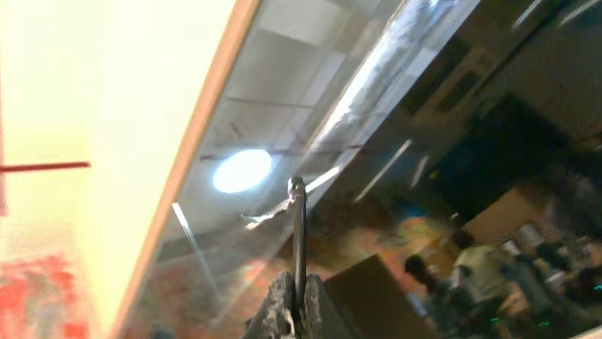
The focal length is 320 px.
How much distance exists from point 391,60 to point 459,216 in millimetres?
1677

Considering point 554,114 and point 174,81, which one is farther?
point 554,114

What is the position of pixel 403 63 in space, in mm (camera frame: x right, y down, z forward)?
(769, -790, 2397)

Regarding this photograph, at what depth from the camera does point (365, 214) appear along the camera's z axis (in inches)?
143.81

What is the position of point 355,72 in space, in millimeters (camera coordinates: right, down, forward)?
(385, -674, 2240)

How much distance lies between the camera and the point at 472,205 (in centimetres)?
295.9

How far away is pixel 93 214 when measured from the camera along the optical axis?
6.273 feet

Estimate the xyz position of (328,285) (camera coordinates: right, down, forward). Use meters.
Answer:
(0.111, 0.472, 1.299)

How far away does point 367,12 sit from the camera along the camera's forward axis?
1.927 metres

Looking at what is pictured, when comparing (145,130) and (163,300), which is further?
(163,300)

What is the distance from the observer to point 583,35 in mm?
2304

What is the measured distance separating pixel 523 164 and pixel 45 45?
325.7 cm

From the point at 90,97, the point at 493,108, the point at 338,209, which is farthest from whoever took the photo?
the point at 338,209

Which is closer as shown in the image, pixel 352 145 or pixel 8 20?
pixel 8 20

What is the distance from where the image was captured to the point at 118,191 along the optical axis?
1.557m

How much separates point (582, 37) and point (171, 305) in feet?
11.673

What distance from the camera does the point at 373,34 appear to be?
2065 millimetres

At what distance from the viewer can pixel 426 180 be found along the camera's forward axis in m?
3.211

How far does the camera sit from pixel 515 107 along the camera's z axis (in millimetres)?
2630

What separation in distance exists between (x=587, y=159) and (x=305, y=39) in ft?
7.527

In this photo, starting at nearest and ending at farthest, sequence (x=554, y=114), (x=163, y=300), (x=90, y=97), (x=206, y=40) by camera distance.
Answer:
1. (x=206, y=40)
2. (x=90, y=97)
3. (x=163, y=300)
4. (x=554, y=114)

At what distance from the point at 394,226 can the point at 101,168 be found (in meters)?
2.812

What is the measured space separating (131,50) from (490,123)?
2.764m
